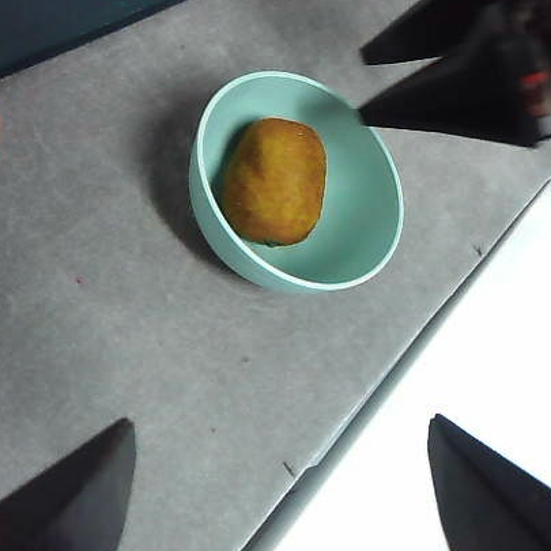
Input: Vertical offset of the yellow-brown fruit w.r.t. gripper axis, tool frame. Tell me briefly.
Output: A correction of 0.011 metres up.
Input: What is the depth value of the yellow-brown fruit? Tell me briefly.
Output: Approximately 0.316 metres.
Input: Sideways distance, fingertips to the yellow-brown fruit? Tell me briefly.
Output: Something like 0.006 metres left.
